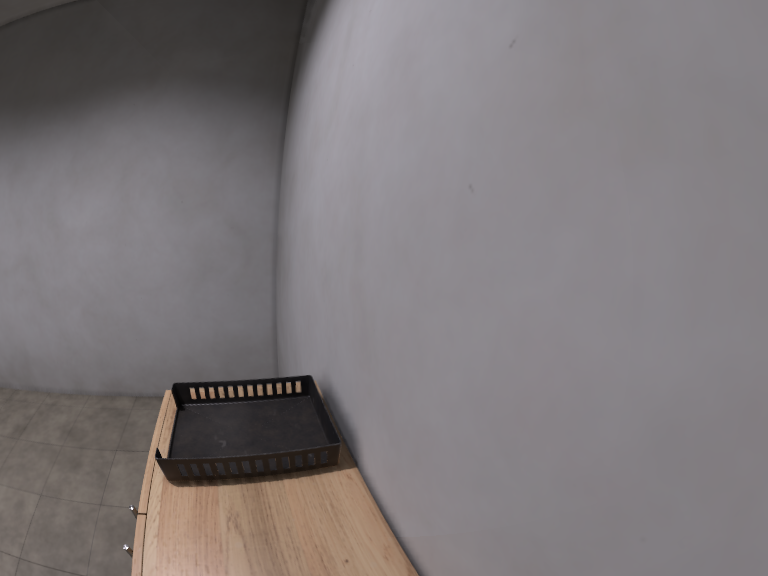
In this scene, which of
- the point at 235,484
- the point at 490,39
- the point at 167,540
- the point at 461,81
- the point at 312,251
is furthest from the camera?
the point at 312,251

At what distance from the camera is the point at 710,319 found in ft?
0.30

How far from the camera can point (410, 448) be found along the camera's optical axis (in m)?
0.36

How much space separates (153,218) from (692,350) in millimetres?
2021

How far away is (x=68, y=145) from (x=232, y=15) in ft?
4.08

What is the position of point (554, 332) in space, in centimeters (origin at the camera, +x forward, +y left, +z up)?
(18.3, -11.0, -2.9)

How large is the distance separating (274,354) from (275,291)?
0.43m

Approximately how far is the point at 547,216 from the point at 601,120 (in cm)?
7.3

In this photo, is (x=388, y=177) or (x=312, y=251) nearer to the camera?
(x=388, y=177)

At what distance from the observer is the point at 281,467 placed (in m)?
0.49

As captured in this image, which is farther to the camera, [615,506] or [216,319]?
[216,319]

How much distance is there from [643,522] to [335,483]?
51.1cm

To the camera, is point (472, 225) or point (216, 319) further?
point (216, 319)

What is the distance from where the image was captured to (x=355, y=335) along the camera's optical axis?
53.3 centimetres

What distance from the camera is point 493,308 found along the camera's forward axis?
0.24 metres

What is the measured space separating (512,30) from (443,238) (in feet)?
0.67

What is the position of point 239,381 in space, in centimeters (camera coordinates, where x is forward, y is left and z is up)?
(67.2, 34.0, -22.0)

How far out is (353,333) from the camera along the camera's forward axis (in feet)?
1.78

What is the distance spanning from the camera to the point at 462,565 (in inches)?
9.78

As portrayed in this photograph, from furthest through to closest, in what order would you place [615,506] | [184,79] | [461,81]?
[184,79] > [461,81] > [615,506]

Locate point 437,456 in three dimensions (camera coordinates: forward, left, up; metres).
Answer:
(0.306, -0.058, -0.181)

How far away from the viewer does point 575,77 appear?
5.75 inches

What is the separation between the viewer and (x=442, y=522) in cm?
29.0
